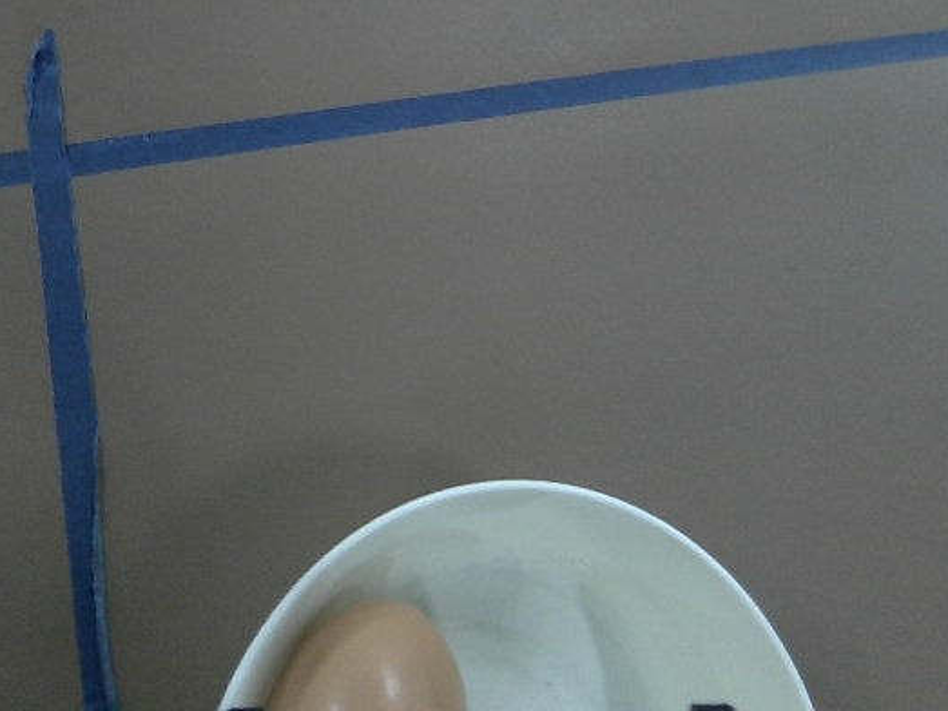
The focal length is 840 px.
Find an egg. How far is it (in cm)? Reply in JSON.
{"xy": [363, 661], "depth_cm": 16.8}
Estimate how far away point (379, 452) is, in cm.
21.9
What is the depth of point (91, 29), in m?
0.245
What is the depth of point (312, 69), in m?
0.251
